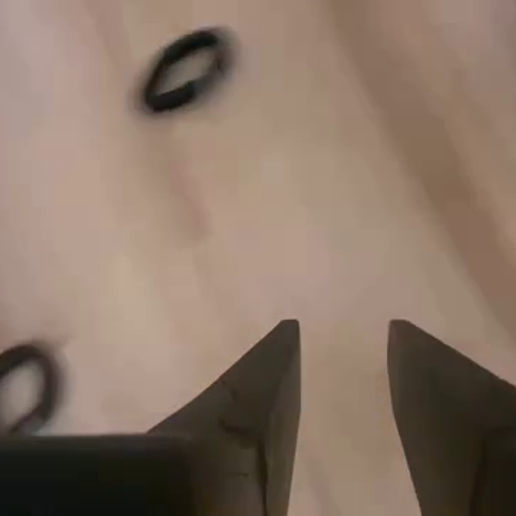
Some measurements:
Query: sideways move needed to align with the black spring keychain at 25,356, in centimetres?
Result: Left 16.2 centimetres
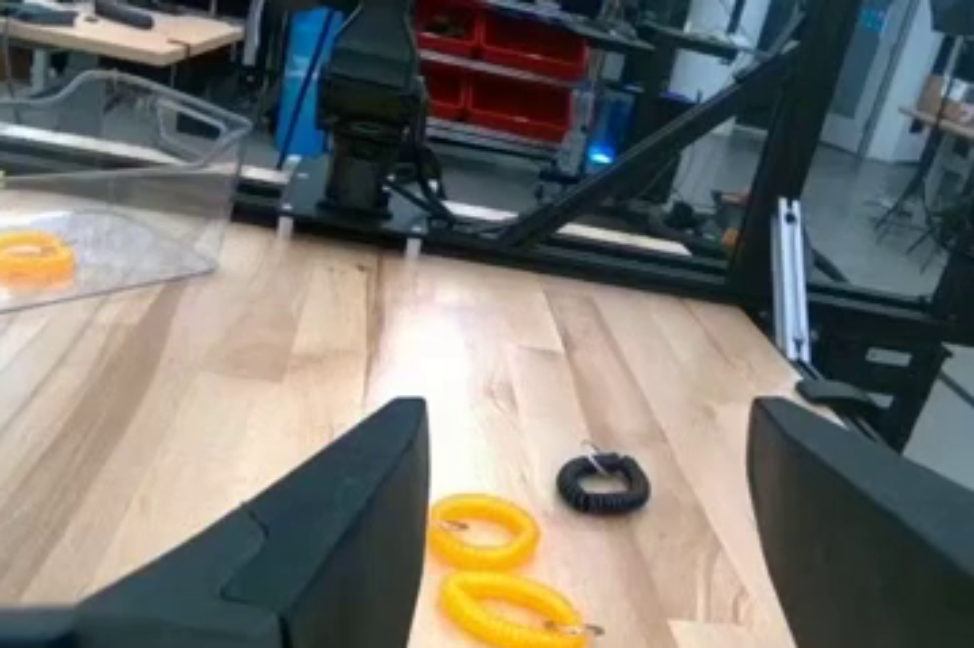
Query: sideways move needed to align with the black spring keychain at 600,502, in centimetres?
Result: Right 3.2 centimetres
